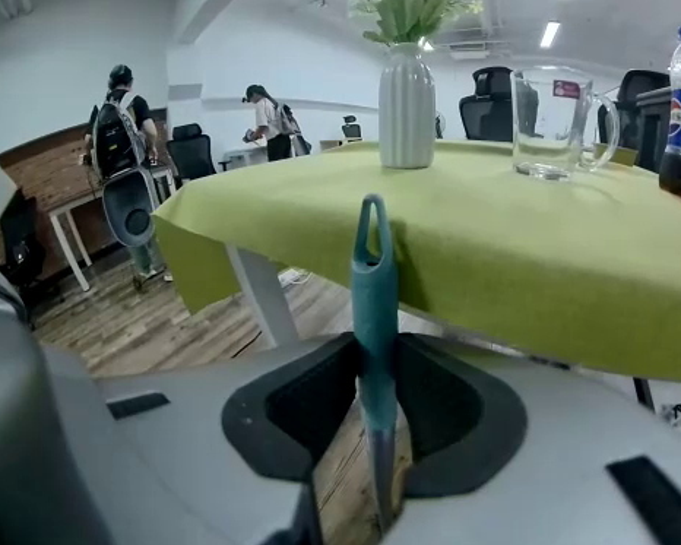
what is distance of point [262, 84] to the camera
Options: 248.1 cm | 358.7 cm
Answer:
248.1 cm
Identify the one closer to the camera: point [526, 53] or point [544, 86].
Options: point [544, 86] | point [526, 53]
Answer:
point [544, 86]
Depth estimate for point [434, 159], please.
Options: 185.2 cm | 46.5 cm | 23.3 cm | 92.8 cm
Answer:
23.3 cm
